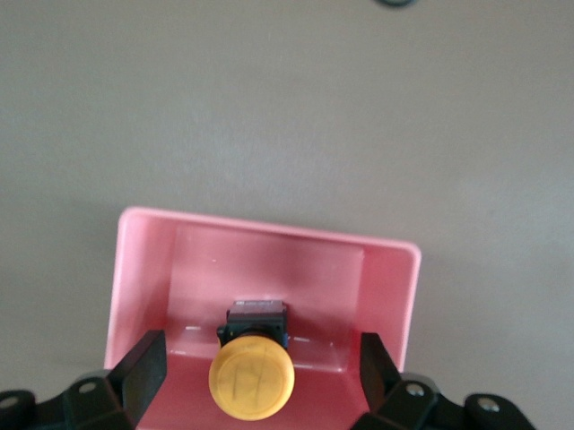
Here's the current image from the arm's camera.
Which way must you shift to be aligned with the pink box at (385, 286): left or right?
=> right
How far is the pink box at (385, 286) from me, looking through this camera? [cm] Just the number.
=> 20.6
